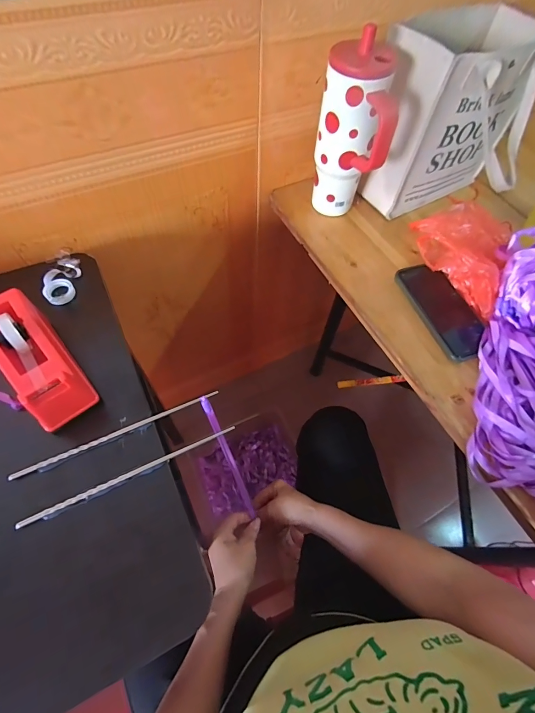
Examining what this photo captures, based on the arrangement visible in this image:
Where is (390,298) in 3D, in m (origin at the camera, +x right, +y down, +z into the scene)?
(0.187, -0.089, 0.517)

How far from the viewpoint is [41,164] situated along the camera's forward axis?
430 mm

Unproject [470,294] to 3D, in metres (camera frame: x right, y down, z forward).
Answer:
(0.296, -0.091, 0.495)

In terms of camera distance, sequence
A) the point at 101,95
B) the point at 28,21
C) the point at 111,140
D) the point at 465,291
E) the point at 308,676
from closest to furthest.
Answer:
1. the point at 308,676
2. the point at 28,21
3. the point at 101,95
4. the point at 111,140
5. the point at 465,291

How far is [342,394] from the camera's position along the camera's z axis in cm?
117.5

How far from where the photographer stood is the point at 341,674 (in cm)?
26.8

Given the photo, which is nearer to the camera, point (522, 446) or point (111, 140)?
point (522, 446)

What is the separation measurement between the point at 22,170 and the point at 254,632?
715 millimetres

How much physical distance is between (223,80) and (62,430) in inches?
19.22

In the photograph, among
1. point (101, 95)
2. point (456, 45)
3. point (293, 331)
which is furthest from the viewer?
point (293, 331)

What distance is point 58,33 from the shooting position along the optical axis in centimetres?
34.8

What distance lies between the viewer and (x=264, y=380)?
1.249 m

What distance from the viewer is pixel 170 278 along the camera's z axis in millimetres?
700

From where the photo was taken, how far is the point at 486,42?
1.781 ft

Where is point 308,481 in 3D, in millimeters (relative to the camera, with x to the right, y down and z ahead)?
(82, 250, 680)

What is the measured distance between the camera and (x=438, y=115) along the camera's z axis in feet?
1.522

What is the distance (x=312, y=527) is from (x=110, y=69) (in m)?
0.642

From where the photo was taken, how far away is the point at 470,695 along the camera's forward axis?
216 millimetres

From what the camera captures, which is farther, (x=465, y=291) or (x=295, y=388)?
(x=295, y=388)

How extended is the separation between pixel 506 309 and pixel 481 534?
3.123ft

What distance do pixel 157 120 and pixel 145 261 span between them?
0.788 ft

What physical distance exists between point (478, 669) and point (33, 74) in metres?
0.659
